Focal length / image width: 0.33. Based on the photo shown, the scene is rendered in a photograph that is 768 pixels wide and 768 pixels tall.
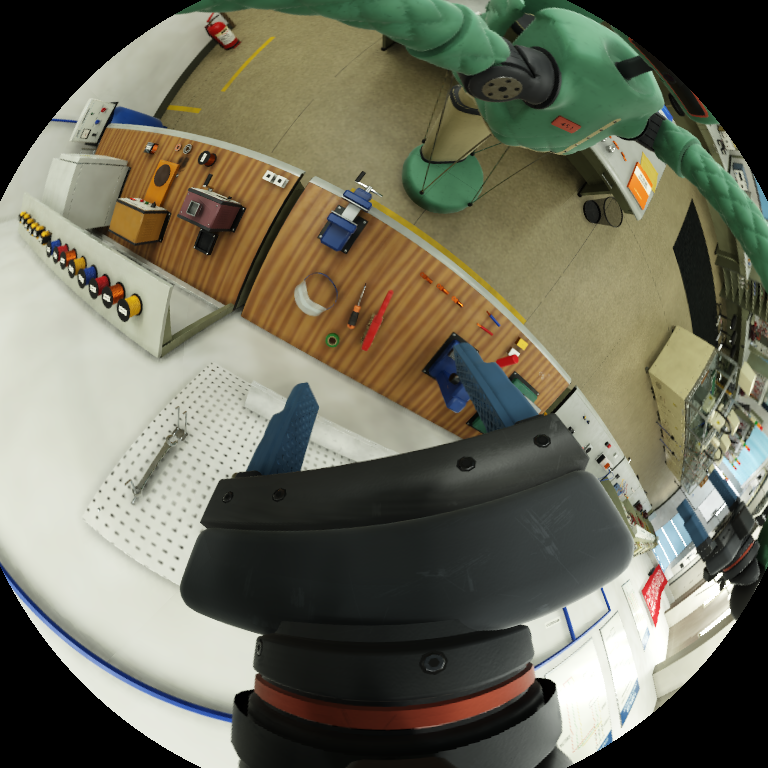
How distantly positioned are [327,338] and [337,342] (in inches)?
1.87

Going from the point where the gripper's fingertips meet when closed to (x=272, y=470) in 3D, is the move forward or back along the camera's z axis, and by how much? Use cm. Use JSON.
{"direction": "back", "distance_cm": 6.0}

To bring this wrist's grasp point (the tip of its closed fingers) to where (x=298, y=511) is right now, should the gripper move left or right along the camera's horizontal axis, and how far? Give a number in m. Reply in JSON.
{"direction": "left", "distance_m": 0.020}

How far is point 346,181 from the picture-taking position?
1345 mm

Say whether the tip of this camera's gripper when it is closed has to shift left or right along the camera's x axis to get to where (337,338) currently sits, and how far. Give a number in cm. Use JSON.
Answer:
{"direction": "left", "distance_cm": 20.0}

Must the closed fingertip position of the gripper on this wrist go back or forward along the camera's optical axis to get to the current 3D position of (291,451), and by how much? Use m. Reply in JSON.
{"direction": "back", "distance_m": 0.041}

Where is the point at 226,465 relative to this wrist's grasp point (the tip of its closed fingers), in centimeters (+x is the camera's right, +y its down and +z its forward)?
(-36.6, 19.4, 34.5)

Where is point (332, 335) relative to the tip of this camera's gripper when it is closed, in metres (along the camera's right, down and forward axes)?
(-0.221, -0.205, 0.925)

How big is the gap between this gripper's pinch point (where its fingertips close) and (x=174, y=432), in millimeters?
584

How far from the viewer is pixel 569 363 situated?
209.3 centimetres

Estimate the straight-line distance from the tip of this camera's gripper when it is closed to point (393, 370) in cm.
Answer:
104.4

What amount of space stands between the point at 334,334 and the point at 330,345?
0.054 meters

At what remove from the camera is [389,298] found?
0.950 meters

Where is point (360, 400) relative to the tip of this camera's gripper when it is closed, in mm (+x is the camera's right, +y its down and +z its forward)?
(-102, 76, 967)

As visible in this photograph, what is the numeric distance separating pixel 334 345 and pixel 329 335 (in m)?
0.051

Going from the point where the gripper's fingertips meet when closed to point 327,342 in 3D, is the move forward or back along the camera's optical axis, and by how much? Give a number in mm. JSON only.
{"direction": "forward", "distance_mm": 940}

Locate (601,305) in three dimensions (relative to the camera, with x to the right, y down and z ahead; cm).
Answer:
(211.3, -76.3, 177.3)

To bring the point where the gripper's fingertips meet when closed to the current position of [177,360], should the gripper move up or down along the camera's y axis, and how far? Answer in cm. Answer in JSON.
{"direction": "up", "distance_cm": 7.1}

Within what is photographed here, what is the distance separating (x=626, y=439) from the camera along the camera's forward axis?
2818 mm

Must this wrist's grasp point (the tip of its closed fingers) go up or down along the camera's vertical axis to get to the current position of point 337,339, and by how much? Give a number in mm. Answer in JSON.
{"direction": "up", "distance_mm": 189}
